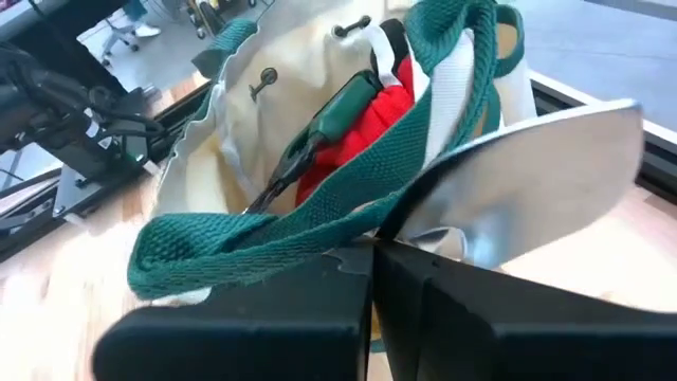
<question>What's the distance to pixel (34, 159) from the camera position? Answer in m. Return JSON.</question>
<answer>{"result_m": 0.546}</answer>
<question>What's the distance to pixel (651, 275) from the camera position? Answer in m. Return JSON.</question>
<answer>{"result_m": 0.172}</answer>
<question>What's the distance to pixel (554, 62) from the camera position? Answer in m. Return JSON.</question>
<answer>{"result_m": 1.477}</answer>
<question>What's the distance to pixel (563, 28) from the camera position? Answer in m. Return JSON.</question>
<answer>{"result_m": 1.586}</answer>
